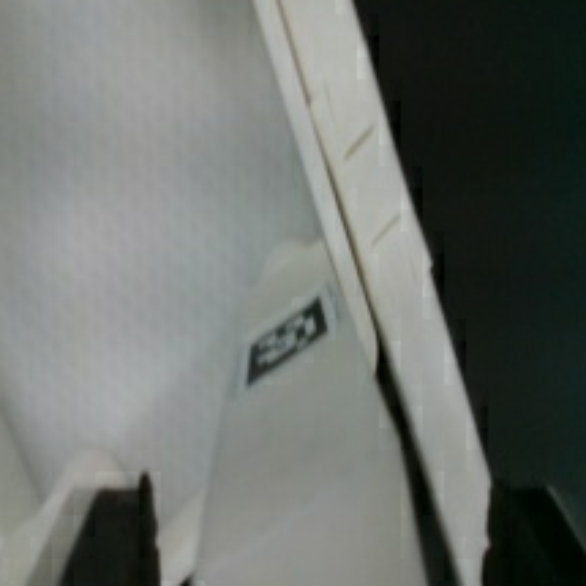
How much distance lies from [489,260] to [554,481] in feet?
0.226

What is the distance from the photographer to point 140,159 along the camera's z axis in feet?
0.567

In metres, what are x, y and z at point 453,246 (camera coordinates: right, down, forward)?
(0.068, -0.011, 0.182)

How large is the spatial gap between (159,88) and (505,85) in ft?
0.454

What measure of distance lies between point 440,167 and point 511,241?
0.036 m

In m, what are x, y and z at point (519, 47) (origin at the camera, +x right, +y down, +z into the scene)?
(0.091, -0.055, 0.173)

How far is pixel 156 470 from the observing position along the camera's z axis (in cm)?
19.0

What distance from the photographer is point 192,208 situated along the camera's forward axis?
176mm

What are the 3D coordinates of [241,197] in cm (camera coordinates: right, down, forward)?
(-2.1, -2.2, 17.6)

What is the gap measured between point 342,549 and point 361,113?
0.103m

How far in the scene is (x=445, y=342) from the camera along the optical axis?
159 mm

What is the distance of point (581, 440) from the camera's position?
19.6cm

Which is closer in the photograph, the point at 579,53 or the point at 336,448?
the point at 336,448

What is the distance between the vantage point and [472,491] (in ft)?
0.551

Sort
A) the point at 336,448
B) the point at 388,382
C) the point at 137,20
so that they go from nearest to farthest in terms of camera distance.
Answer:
the point at 336,448, the point at 137,20, the point at 388,382

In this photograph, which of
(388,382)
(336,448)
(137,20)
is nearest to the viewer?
(336,448)

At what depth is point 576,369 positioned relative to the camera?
19.2 centimetres

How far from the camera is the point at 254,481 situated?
71 millimetres

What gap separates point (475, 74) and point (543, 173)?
38 mm

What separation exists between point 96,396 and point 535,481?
0.197 meters

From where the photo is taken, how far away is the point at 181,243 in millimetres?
178

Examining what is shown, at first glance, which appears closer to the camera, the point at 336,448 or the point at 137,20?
the point at 336,448
